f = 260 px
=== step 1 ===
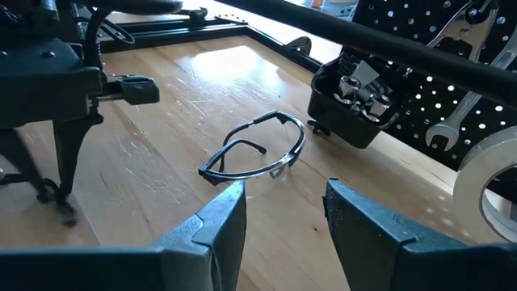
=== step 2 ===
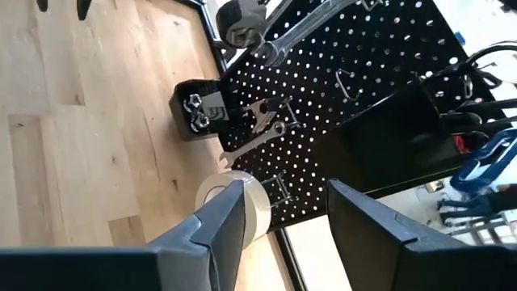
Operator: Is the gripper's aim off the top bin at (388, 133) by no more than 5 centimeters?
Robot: No
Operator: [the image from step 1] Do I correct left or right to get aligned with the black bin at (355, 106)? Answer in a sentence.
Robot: It's right for the black bin at (355, 106).
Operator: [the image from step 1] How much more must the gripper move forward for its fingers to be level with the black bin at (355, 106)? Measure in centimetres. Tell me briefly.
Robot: 18.0 centimeters along the approach axis.
